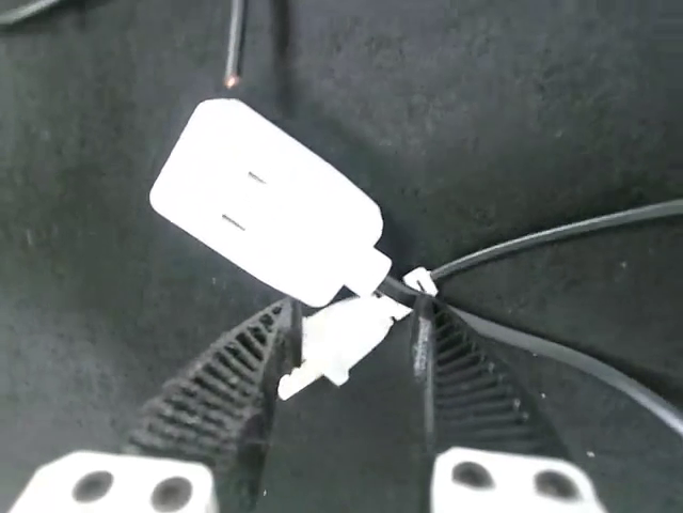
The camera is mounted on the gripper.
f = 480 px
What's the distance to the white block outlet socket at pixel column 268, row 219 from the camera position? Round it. Approx. 11 cm
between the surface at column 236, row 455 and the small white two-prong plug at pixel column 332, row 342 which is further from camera The small white two-prong plug at pixel column 332, row 342
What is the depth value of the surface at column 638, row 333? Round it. Approx. 12 cm
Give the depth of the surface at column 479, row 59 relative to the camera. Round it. Approx. 11 cm
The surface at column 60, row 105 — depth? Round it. Approx. 13 cm
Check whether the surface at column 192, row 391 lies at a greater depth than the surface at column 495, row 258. No
